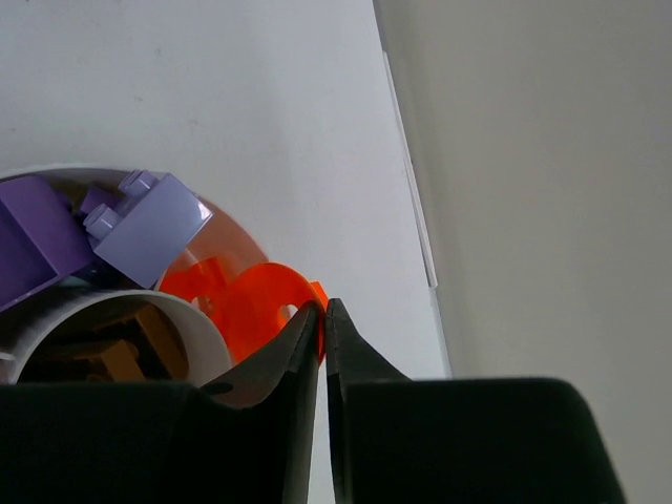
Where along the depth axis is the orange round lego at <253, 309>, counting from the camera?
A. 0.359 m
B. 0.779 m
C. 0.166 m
C. 0.166 m
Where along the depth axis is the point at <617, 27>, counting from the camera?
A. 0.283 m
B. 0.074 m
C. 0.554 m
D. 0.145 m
A. 0.283 m
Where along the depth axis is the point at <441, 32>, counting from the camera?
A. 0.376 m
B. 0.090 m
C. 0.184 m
A. 0.376 m
